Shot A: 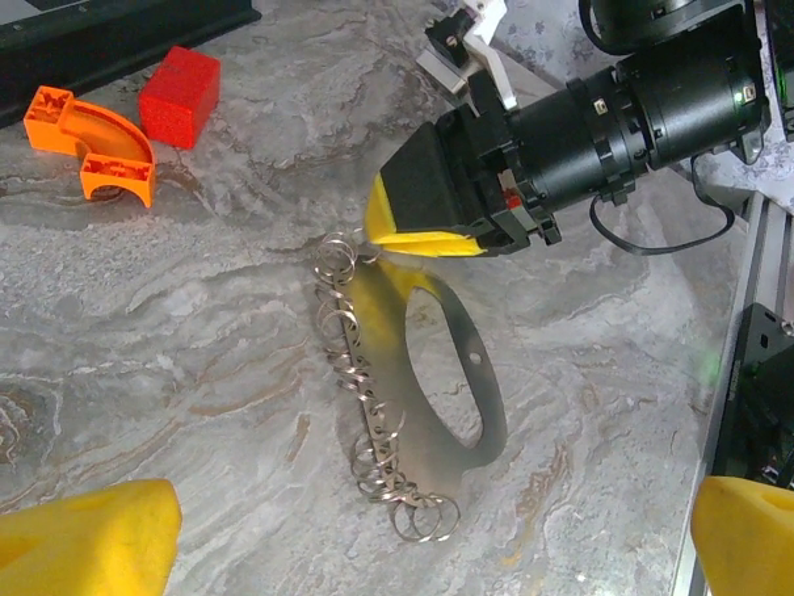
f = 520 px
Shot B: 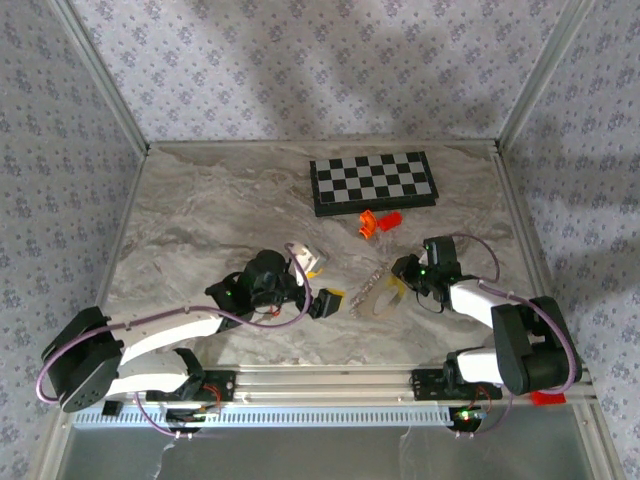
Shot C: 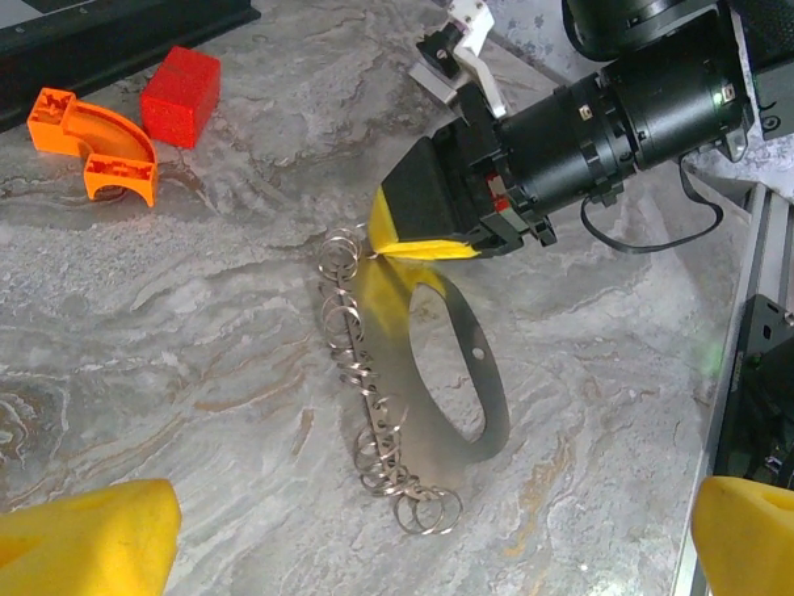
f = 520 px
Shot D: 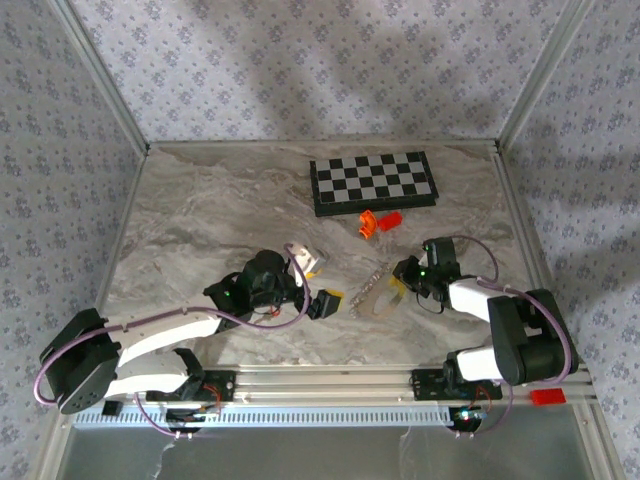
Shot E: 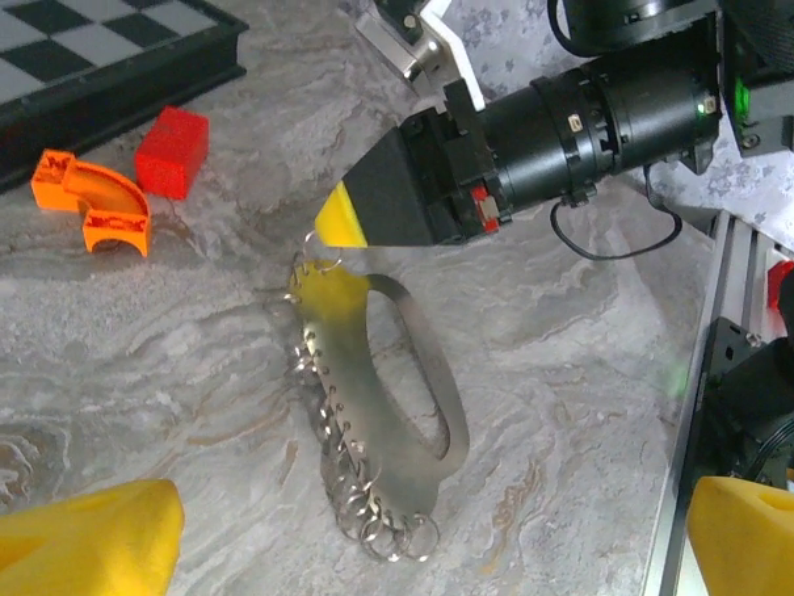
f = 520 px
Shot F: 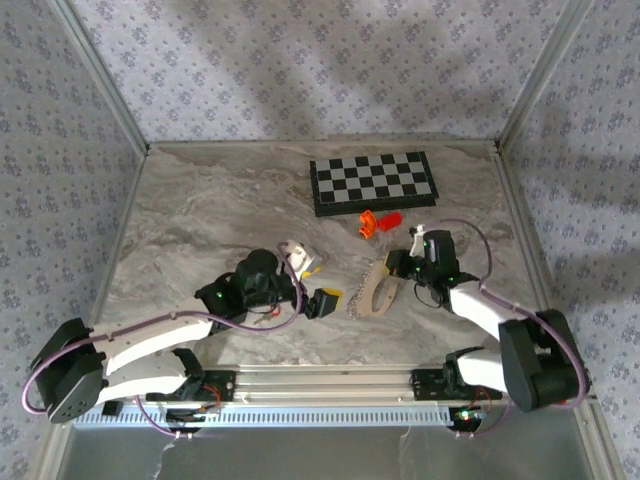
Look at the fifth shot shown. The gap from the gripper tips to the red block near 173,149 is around 32.4 centimeters.
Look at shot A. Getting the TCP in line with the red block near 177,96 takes 15.0 centimeters to the left and 5.9 centimeters up.
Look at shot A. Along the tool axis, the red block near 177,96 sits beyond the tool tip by 25.5 centimeters.
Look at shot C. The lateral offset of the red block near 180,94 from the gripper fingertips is 15.0 centimeters to the left.
